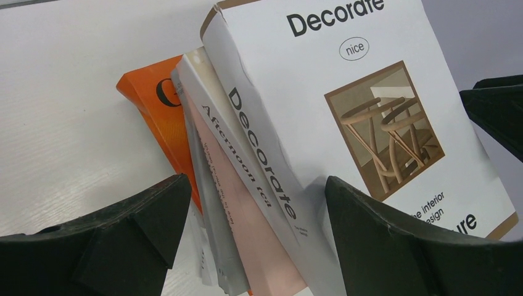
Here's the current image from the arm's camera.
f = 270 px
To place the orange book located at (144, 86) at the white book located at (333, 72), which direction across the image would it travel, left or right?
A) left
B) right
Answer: B
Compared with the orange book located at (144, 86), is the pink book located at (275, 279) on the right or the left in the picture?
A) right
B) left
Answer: A
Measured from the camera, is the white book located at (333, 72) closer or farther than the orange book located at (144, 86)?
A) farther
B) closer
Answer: B
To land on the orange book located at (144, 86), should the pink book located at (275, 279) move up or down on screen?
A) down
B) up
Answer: B
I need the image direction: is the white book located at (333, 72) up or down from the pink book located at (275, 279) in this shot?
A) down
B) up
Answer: B
